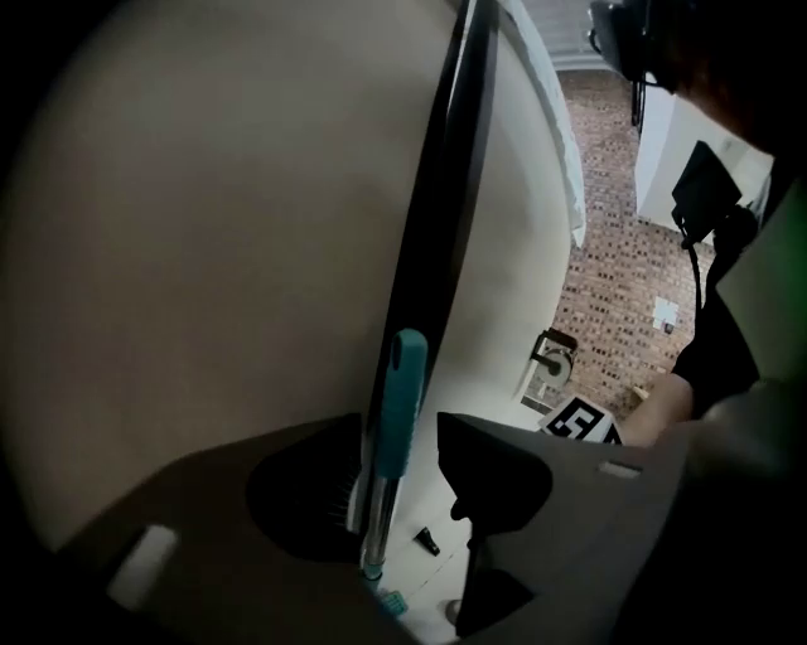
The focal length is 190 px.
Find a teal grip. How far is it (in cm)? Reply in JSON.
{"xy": [405, 377], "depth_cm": 9.2}
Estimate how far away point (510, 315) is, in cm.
20.7
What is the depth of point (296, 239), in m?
0.057
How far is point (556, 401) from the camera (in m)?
1.710
